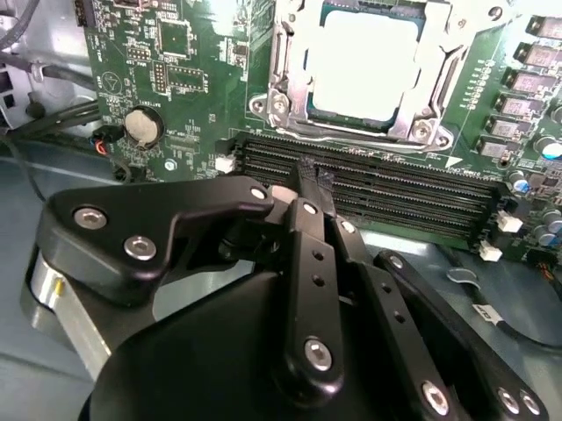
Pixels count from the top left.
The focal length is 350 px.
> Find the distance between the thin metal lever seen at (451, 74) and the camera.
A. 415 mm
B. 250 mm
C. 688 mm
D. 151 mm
D
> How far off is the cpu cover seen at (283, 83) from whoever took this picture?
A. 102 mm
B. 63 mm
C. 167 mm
C
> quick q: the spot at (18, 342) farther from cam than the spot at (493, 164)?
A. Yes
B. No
B
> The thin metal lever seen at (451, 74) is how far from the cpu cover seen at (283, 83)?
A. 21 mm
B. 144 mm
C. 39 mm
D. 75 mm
D
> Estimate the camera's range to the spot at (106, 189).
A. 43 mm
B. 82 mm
B
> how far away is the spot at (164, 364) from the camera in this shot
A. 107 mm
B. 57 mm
B
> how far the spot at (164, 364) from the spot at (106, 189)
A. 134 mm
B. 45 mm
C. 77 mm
B
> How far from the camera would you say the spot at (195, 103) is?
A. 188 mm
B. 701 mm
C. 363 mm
A
